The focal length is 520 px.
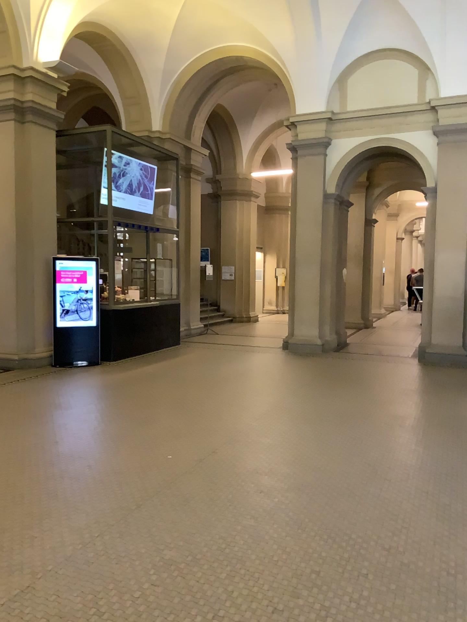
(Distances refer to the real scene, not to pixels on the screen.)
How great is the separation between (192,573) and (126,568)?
1.15ft

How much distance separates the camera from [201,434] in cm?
486

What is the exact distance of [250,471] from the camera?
159 inches

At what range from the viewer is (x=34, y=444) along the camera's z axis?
454 cm

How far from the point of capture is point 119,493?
3625mm

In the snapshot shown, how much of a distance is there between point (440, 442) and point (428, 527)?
1.57m

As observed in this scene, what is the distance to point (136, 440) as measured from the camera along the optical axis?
4.71 meters

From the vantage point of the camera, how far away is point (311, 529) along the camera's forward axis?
3.17 metres

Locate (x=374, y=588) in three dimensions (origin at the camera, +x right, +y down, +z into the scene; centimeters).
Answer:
(72, 143, 260)

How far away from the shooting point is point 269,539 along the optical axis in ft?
10.0

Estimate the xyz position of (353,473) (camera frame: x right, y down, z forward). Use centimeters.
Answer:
(93, 132, 401)

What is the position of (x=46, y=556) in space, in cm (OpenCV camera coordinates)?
(-102, 138, 282)

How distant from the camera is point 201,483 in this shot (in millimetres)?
3814

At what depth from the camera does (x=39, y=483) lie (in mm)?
3762
